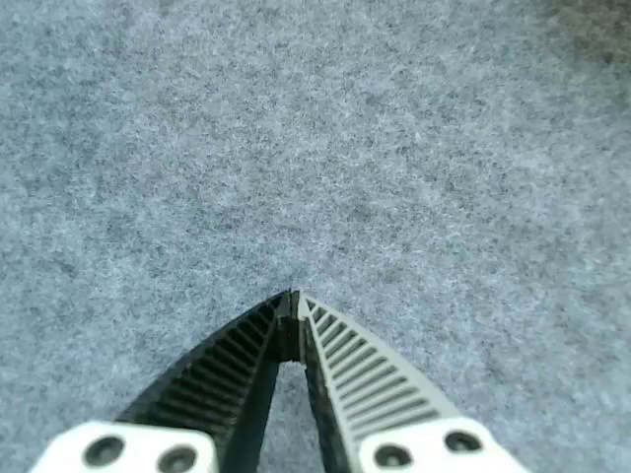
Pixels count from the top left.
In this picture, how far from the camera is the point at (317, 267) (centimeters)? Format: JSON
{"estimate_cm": 12.3}
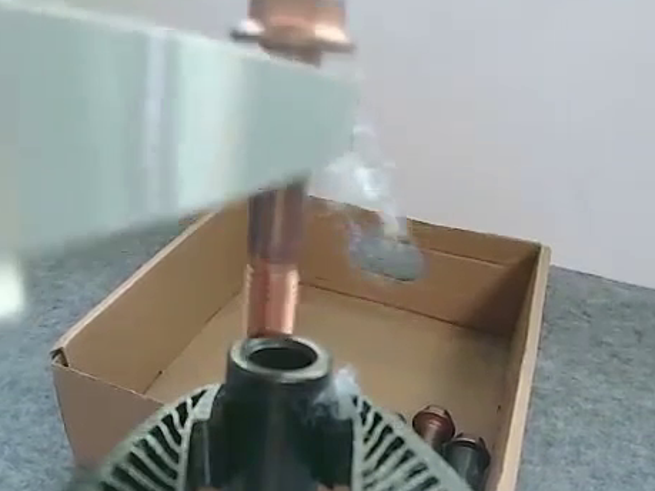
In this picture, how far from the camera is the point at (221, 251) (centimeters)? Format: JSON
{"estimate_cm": 39.1}
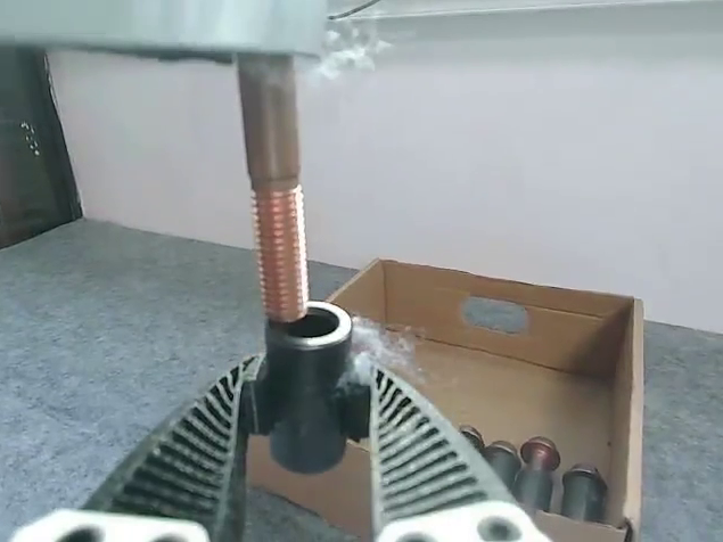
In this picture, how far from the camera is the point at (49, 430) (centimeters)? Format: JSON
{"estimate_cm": 34.1}
